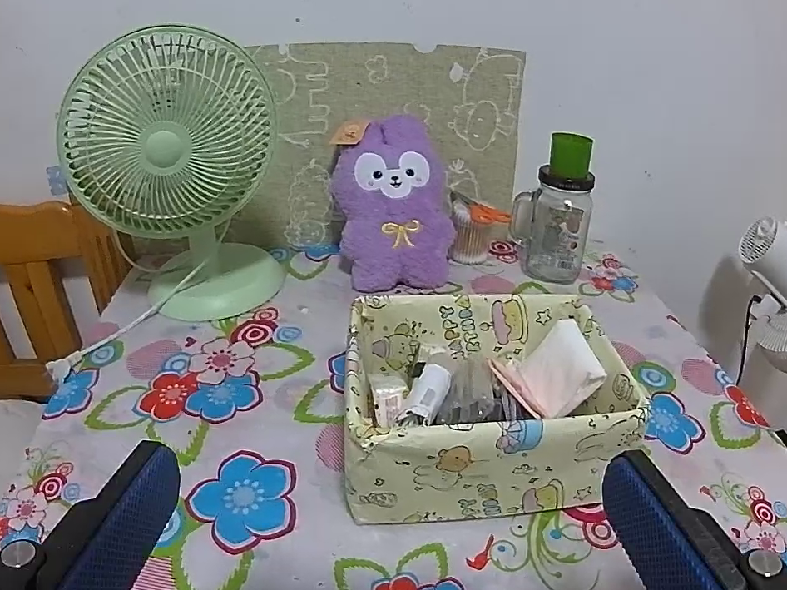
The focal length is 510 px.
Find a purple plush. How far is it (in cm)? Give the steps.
Location: (388, 181)
Endpoints: (344, 213), (443, 197)
Apparent span = √((443 − 344)² + (213 − 197)²) = 100 px
True span ≈ 12.1 cm
Distance = focal length × true span / apparent span = 510 × 12.1 / 100 = 61.7 cm
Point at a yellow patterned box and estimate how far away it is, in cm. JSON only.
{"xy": [444, 471], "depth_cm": 29.4}
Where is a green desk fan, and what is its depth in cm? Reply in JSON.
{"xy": [166, 121], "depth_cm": 39.8}
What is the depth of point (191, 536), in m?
0.313
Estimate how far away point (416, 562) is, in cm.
30.5
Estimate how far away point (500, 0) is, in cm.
57.3
